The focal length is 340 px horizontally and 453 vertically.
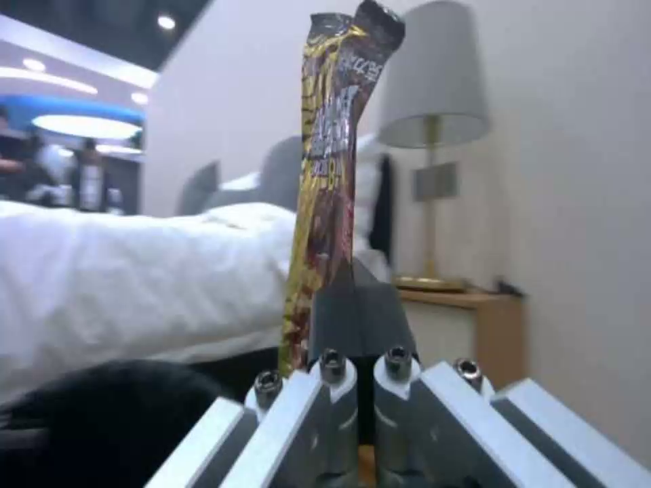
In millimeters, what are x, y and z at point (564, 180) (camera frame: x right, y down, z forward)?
(654, -121, 899)

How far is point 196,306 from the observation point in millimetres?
724

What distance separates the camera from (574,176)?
0.884 m

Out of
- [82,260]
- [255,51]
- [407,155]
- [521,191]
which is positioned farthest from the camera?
[255,51]

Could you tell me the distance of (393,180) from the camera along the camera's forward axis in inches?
51.64

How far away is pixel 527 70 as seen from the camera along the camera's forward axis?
98.0cm

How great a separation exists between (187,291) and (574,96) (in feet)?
3.459

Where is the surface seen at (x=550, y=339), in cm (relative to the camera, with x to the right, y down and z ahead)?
(62.2, 20.6, 90.9)

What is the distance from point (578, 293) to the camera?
865 millimetres

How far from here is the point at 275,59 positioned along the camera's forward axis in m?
2.059

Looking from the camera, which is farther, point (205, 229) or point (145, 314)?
point (205, 229)

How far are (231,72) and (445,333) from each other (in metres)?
2.278

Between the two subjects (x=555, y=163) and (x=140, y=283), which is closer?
(x=140, y=283)

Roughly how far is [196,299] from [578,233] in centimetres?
96.8

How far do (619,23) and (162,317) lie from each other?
1.199 m

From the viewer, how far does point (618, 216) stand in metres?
0.813

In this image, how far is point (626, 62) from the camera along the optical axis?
81.3cm

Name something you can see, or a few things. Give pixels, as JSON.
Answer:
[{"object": "gold-brown snack wrapper", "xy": [329, 169]}]
